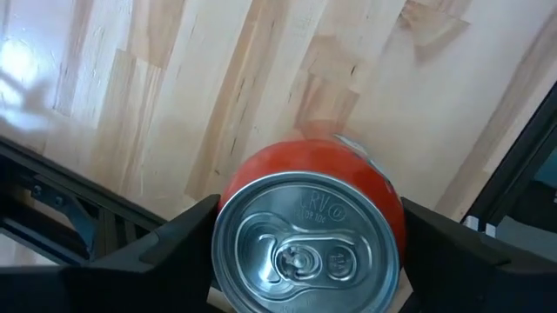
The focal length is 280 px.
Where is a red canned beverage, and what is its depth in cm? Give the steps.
Location: (310, 240)
Edges: (218, 216), (403, 216)
Size in the image = 403 - 218 = 185 px
Physical size ≈ 5.4 cm
Distance from the camera = focal length × physical size / size in the image = 280 × 5.4 / 185 = 8.2 cm
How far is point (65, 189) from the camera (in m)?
0.22
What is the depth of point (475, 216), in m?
0.19
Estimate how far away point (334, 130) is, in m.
0.20
